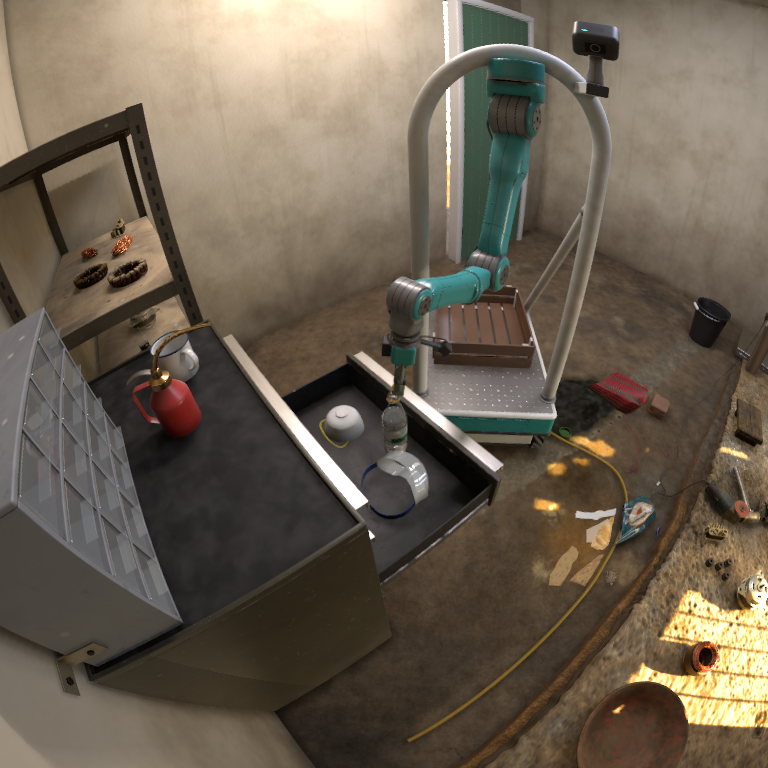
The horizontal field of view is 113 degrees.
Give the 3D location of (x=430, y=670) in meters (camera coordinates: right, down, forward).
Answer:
(0.144, 0.884, 0.967)

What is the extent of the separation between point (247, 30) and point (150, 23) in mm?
479

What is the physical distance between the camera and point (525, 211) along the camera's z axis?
129.92 inches

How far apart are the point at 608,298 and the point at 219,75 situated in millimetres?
2818

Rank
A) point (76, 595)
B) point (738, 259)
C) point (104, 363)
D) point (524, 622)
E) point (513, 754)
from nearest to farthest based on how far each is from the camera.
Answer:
point (76, 595) < point (513, 754) < point (524, 622) < point (104, 363) < point (738, 259)

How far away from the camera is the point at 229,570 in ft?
1.463

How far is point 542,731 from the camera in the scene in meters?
0.673

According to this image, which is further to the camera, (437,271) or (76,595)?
(437,271)

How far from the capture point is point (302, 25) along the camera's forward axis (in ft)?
4.432

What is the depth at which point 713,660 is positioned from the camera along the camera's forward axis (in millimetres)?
635

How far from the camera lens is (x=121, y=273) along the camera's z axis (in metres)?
0.895

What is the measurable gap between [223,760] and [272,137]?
232.9cm

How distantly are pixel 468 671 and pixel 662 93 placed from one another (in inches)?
146.91

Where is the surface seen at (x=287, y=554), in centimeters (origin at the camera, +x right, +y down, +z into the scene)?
(-12.6, 22.3, 46.5)

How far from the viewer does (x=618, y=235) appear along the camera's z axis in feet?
9.359

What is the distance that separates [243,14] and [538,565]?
8.810 feet

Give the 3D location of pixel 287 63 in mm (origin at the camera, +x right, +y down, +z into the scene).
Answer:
(-488, -1621, 1453)

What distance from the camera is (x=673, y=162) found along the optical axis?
2.090m

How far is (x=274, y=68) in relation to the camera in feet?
4.706

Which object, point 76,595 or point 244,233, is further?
point 244,233

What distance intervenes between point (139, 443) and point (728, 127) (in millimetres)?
3654

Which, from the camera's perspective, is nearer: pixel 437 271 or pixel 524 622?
pixel 524 622

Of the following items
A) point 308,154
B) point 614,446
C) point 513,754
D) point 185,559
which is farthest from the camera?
point 308,154
